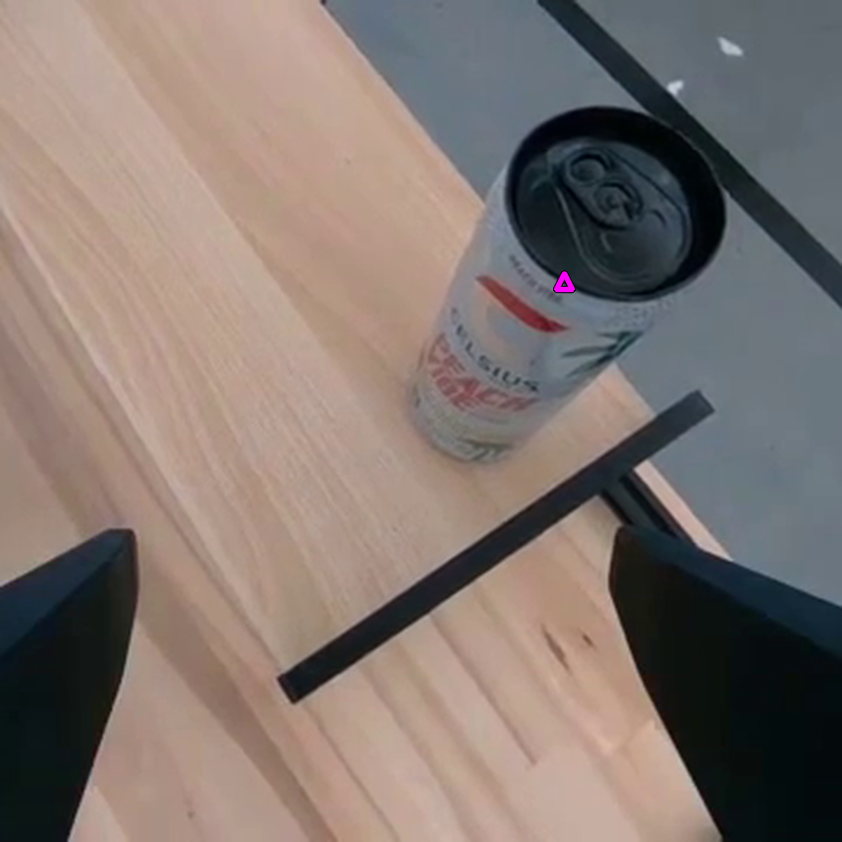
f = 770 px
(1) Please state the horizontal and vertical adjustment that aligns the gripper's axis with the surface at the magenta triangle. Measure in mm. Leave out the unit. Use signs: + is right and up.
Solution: [49, 25]
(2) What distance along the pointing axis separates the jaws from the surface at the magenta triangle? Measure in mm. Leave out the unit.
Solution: 83
